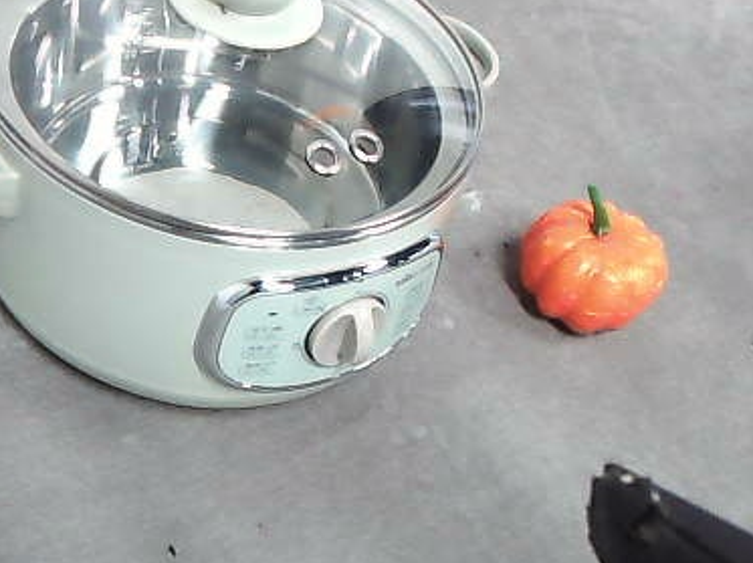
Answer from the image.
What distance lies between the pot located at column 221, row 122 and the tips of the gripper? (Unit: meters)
Approx. 0.424 metres

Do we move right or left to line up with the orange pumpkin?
Right

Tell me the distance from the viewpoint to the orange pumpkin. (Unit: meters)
Approx. 0.520 metres

